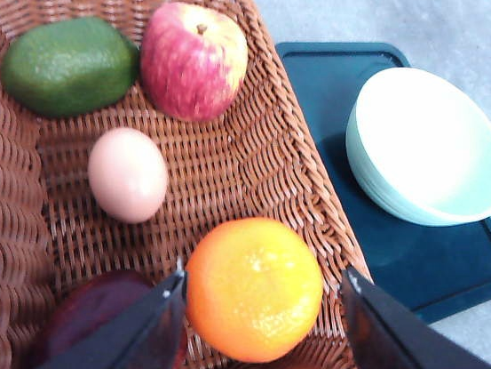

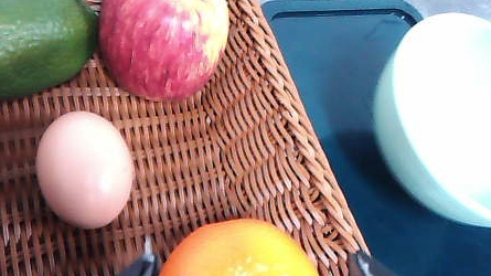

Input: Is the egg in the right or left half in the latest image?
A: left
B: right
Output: A
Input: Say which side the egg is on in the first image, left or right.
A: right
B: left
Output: B
